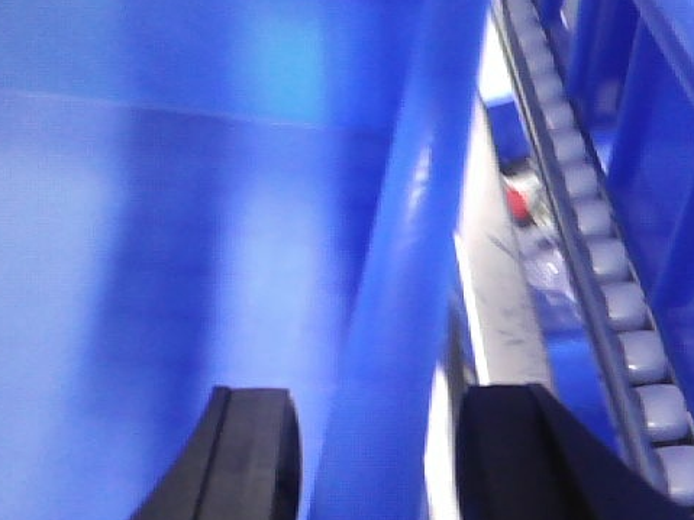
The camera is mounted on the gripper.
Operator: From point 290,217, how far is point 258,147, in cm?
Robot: 4.4 cm.
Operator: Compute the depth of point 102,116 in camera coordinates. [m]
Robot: 0.350 m.
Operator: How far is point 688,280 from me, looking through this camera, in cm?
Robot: 38.0 cm.
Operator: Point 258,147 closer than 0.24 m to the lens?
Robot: No.
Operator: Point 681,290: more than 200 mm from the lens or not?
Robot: Yes.
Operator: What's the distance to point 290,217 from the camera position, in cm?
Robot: 32.0 cm.
